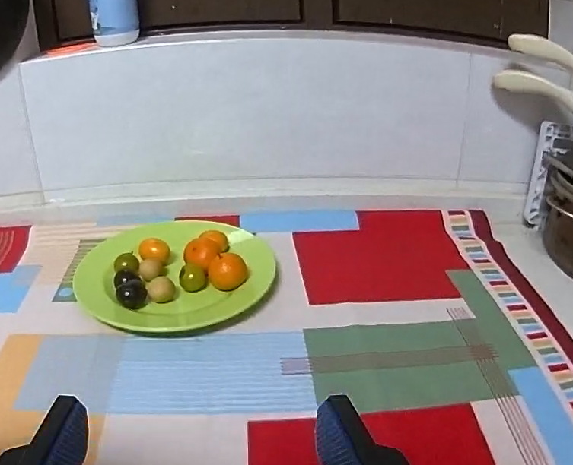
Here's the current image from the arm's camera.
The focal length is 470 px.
Let me check the distance from the surface at 371,65 to the surface at 48,226. [cm] Leave out the unit.
47.9

Which one's further back, the surface at 260,153 or the surface at 141,242?
surface at 260,153

Depth-wise, which is further back, the surface at 287,102 or the surface at 128,394?
surface at 287,102

Give me the range from the camera to the surface at 60,125. [cm] Leave out the unit.
54.5

How far apart are the surface at 128,394 and the surface at 141,242 in real space, point to point, in cm? Leave out the unit.
20.8

depth from camera for the surface at 371,65
[cm] Leave out the unit.
55.9

